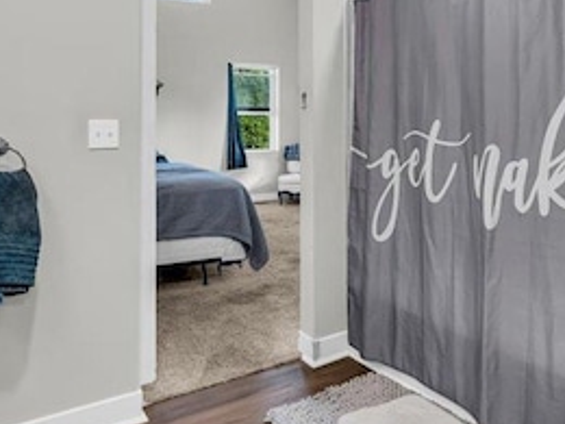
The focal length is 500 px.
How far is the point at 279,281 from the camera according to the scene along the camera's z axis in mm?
3883

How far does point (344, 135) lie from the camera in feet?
8.64

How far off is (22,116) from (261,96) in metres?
5.69

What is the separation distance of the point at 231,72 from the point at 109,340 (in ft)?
17.5

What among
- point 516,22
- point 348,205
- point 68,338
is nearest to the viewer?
point 516,22

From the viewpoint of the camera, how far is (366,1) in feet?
7.69

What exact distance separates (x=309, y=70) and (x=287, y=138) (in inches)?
194

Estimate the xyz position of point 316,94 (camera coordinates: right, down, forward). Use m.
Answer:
(0.17, -0.63, 2.51)

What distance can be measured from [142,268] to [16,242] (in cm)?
57

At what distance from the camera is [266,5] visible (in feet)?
22.6

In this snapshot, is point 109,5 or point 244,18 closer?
point 109,5

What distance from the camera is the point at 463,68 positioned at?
1961mm

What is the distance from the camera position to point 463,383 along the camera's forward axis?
2.20 m

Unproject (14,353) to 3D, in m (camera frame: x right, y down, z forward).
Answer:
(-0.99, 0.49, 1.97)

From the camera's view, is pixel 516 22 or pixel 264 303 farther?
pixel 264 303

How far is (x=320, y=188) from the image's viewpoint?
261cm

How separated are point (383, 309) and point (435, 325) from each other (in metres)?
0.30

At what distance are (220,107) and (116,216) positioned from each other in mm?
5013

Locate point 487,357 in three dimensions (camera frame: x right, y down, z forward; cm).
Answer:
(79, 52, 206)

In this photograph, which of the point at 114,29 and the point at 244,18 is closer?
the point at 114,29

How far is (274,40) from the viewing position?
7.07 metres

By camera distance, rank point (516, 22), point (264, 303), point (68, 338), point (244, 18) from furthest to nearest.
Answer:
point (244, 18) > point (264, 303) > point (68, 338) > point (516, 22)

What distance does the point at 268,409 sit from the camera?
2.34 metres
